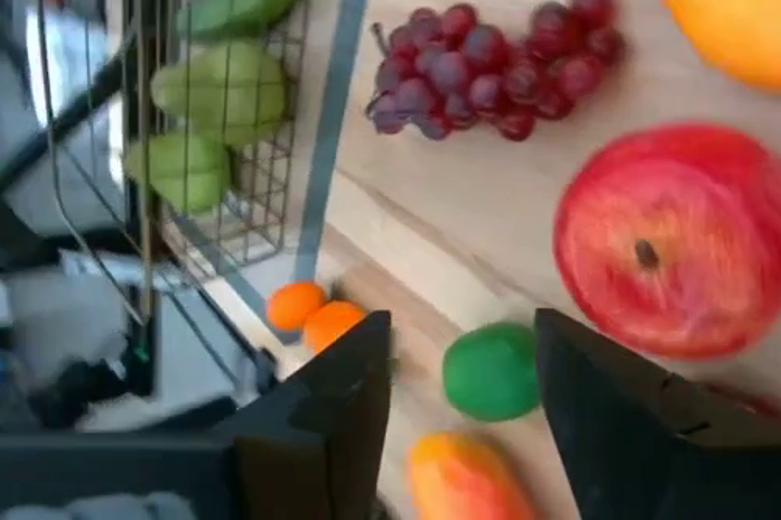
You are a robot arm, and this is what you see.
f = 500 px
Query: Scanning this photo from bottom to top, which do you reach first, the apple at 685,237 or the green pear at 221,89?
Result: The apple
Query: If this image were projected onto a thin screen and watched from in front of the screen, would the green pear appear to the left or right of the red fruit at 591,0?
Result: Left
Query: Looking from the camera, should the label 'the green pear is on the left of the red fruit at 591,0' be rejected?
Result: No
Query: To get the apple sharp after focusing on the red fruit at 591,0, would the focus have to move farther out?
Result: No
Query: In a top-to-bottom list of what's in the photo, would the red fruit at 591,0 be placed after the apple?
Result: No
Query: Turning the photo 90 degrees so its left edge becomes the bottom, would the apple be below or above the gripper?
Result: Above
